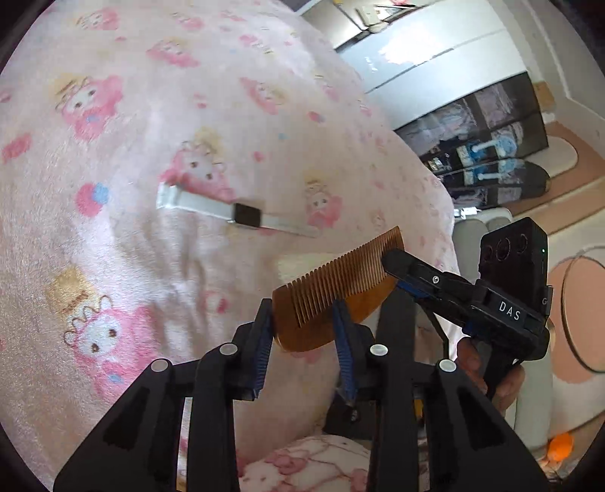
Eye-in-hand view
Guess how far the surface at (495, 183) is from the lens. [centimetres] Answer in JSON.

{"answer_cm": 157.9}

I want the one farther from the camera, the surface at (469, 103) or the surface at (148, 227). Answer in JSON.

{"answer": "surface at (469, 103)"}

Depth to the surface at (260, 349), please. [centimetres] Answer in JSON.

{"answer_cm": 8.4}

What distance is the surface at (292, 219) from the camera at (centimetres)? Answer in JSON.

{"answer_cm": 28.6}

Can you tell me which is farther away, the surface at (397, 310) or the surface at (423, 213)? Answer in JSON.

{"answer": "surface at (423, 213)"}

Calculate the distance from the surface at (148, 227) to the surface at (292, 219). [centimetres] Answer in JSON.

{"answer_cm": 17.3}

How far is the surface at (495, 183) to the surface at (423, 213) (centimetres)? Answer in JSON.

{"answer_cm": 158.4}

